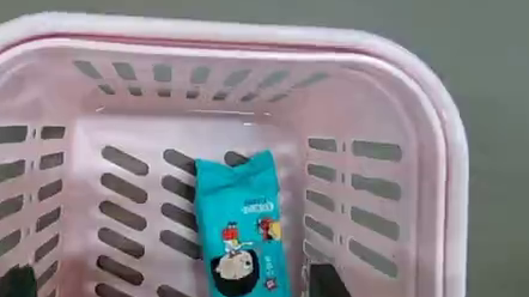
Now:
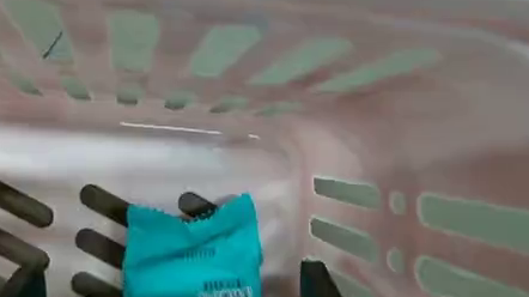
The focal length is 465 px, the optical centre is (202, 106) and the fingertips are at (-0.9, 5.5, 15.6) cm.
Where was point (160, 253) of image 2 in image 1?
[218, 185]
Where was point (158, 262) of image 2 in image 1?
[216, 191]
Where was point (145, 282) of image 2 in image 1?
[209, 202]
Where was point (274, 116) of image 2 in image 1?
[278, 102]
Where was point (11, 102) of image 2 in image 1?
[124, 100]
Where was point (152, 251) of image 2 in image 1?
[213, 184]
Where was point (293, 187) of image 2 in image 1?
[295, 144]
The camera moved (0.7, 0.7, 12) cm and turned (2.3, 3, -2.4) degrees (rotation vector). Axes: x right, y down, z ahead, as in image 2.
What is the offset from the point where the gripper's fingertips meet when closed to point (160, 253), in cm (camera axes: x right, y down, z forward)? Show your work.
Same point in image 1: (218, 185)
Lens distortion: small
Corrected for the turn = (218, 185) rotated by (-2.3, -3, 2.4) degrees = (190, 204)
Parallax in y = 204 - 253 = -49 px
Pixels from centre = 204 - 106 = 98 px
Depth = (focal length · move down - pixels from centre · move ahead) / parallax = (465 · 0.7 - 98 · 12) / (-49) = (325.5 - 1176) / (-49) = -850.5 / (-49) = 17.4 cm
Right of the camera = (x - centre x) · depth / focal length = (160 - 202) · 17.4 / 465 = -1.6 cm
Down from the camera = (y - centre y) · depth / focal length = (253 - 106) · 17.4 / 465 = 5.5 cm
From the fingertips = (right, down, depth) - fingertips = (-1.6, 5.5, 17.4) - (-0.9, 5.5, 15.6) = (-0.7, 0.0, 1.8) cm
Is that point where the fingertips would close? no
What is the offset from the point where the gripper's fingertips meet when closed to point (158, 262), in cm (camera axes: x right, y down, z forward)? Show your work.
Same point in image 1: (216, 191)
Lens distortion: small
Corrected for the turn = (216, 191) rotated by (-2.3, -3, 2.4) degrees = (188, 210)
Parallax in y = 210 - 262 = -52 px
Pixels from centre = 210 - 106 = 104 px
Depth = (focal length · move down - pixels from centre · move ahead) / parallax = (465 · 0.7 - 104 · 12) / (-52) = (325.5 - 1248) / (-52) = -922.5 / (-52) = 17.7 cm
Right of the camera = (x - centre x) · depth / focal length = (158 - 202) · 17.7 / 465 = -1.7 cm
Down from the camera = (y - centre y) · depth / focal length = (262 - 106) · 17.7 / 465 = 5.9 cm
From the fingertips = (right, down, depth) - fingertips = (-1.7, 5.9, 17.7) - (-0.9, 5.5, 15.6) = (-0.8, 0.4, 2.1) cm
Is that point where the fingertips would close? no
